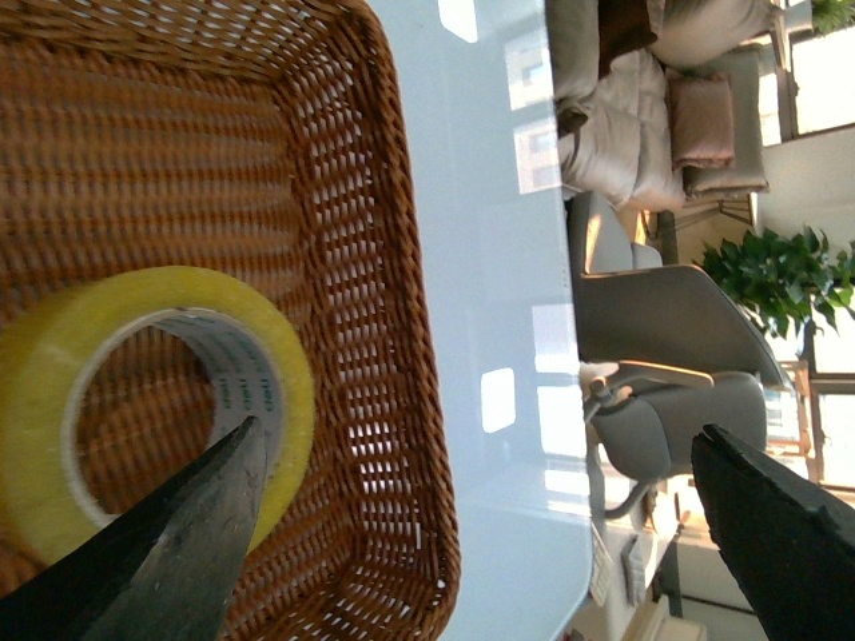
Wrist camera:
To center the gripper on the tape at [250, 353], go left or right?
left
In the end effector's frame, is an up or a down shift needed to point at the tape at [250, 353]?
down
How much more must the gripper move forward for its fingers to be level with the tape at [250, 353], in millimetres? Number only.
102
